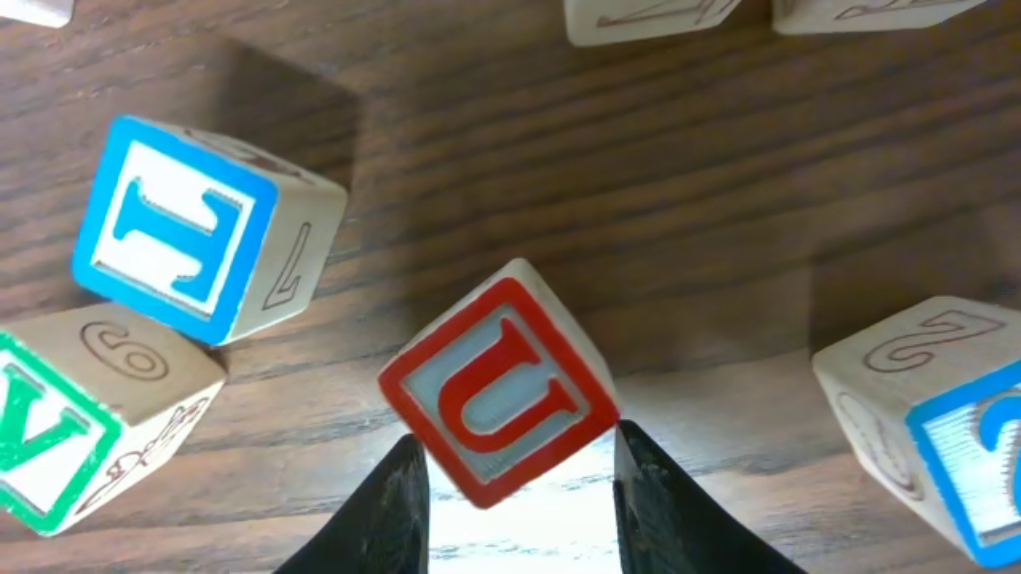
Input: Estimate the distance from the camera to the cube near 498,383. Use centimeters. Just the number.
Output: 8
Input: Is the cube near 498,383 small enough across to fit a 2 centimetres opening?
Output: no
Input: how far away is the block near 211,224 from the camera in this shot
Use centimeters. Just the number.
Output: 8
